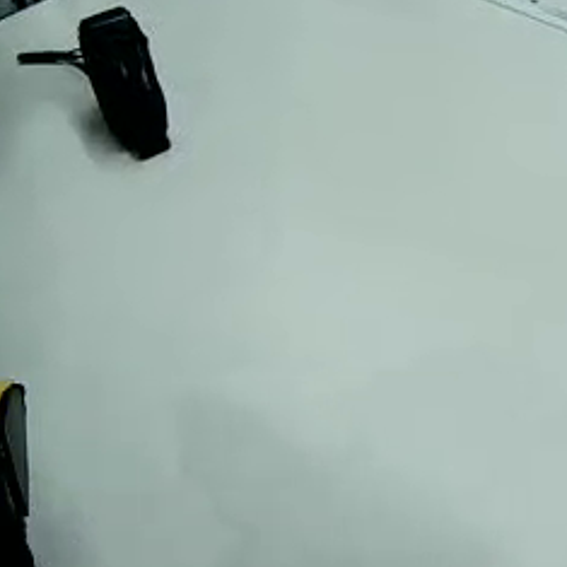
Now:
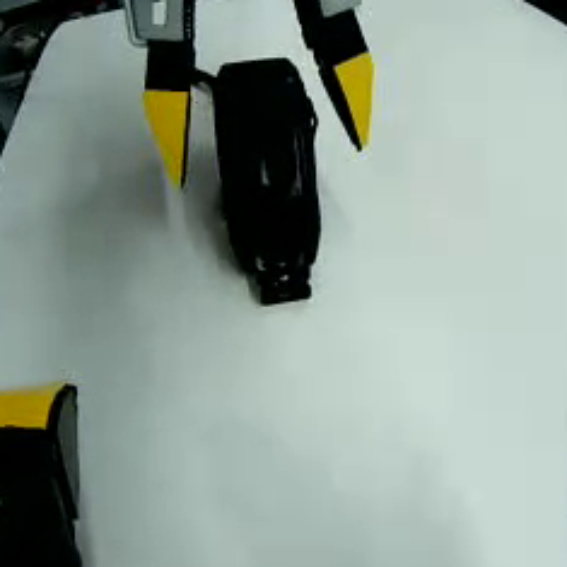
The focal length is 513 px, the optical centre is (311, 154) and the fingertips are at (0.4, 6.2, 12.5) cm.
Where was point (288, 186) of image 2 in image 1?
[139, 76]
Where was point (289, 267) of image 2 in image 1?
[150, 136]
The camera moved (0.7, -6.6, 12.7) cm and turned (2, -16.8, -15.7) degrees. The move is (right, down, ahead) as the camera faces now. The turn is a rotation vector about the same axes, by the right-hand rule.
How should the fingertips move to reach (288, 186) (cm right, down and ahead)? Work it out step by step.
Match in image 1: (139, 76)
Lens distortion: too large to triangulate
Depth ≈ 22.0 cm
Right of the camera = (x − centre x) × depth / focal length = (288 − 311) × 22.0 / 513 = -1.0 cm
Down from the camera = (y − centre y) × depth / focal length = (186 − 154) × 22.0 / 513 = 1.4 cm
From the fingertips = (right, down, depth) − fingertips = (-1.0, 1.4, 22.0) − (0.4, 6.2, 12.5) = (-1.4, -4.8, 9.5) cm
Between the fingers? no
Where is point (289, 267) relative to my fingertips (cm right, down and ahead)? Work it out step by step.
Match in image 1: (150, 136)
Lens distortion: small
With the camera's turn undone = (150, 136) rotated by (-2, 16.8, 15.7) degrees = (312, 133)
Disparity in y = 133 − 267 = -134 px
Pixels from centre = 133 − 154 = -21 px
Depth = (focal length × move down − pixels from centre × move ahead) / disparity = (513 × (-6.6) − (-21) × 12.7) / (-134) = (-3385.8 − (-266.7)) / (-134) = -3119.1 / (-134) = 23.3 cm
Right of the camera = (x − centre x) × depth / focal length = (289 − 311) × 23.3 / 513 = -1.0 cm
Down from the camera = (y − centre y) × depth / focal length = (267 − 154) × 23.3 / 513 = 5.1 cm
From the fingertips = (right, down, depth) − fingertips = (-1.0, 5.1, 23.3) − (0.4, 6.2, 12.5) = (-1.4, -1.1, 10.8) cm
Between the fingers? no
